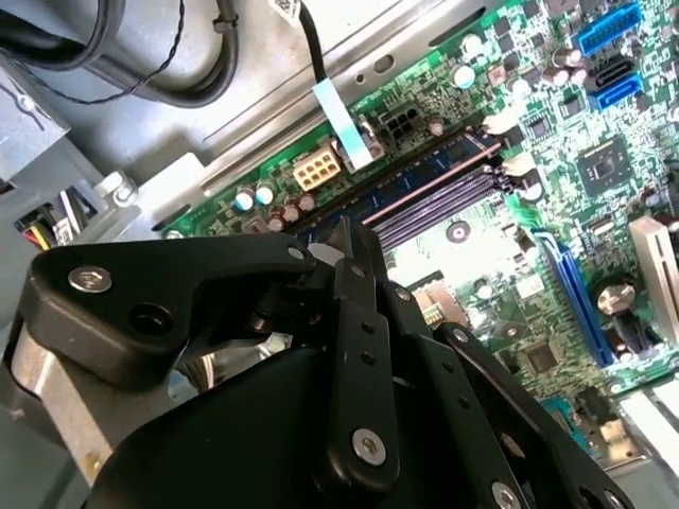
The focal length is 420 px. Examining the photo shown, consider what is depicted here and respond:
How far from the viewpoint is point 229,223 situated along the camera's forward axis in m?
0.201

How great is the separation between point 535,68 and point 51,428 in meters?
0.194

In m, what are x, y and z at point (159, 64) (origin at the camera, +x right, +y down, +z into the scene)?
(-0.077, -0.082, 0.180)

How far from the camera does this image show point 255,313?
4.22 inches

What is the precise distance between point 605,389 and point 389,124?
0.734ft

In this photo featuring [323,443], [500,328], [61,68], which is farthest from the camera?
[500,328]

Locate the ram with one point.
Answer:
(415, 180)

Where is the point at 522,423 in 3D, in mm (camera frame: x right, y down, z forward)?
(42, 38, 94)

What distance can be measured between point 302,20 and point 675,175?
17.9cm

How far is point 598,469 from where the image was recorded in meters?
0.086

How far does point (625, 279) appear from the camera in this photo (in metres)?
0.219

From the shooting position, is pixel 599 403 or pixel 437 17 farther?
pixel 599 403

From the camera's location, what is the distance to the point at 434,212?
194mm

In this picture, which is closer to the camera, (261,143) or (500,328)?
(261,143)

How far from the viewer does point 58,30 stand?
0.551 feet

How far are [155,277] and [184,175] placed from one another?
128 millimetres

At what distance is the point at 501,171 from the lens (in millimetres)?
177

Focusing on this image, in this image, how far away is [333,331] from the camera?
3.54 inches
